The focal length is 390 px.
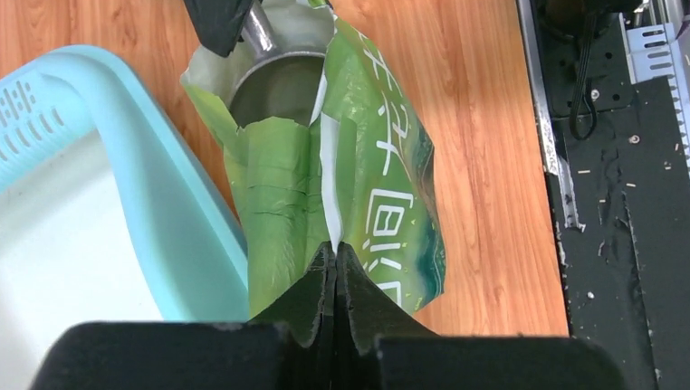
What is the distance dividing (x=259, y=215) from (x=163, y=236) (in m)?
0.150

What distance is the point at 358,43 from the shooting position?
0.182 metres

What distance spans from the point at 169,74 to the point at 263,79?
304 mm

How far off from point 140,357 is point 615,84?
443mm

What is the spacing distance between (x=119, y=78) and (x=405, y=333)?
36.9 centimetres

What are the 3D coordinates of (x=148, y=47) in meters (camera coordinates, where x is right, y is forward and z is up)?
(-0.228, 0.453, 0.171)

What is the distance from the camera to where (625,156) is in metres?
0.362

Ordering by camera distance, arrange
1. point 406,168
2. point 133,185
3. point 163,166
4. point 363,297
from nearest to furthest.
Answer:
point 363,297
point 406,168
point 133,185
point 163,166

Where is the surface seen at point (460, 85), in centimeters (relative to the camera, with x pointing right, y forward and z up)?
(11.5, 39.5, 11.0)

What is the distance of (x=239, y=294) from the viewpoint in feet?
1.015

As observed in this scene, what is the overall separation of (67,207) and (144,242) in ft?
0.844

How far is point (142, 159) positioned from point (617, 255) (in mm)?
419

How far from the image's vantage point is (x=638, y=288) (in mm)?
350

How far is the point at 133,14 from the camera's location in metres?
0.460

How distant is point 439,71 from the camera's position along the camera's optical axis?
0.400 m

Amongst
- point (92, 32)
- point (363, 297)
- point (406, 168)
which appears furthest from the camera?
point (92, 32)

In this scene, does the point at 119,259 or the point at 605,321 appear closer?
the point at 605,321

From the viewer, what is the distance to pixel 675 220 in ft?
1.149

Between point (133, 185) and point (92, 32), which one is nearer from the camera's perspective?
point (133, 185)

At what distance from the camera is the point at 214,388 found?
29 mm

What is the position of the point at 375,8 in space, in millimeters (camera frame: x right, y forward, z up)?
(32, 416, 196)

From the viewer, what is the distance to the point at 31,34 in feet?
1.569

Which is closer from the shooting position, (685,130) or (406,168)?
(406,168)
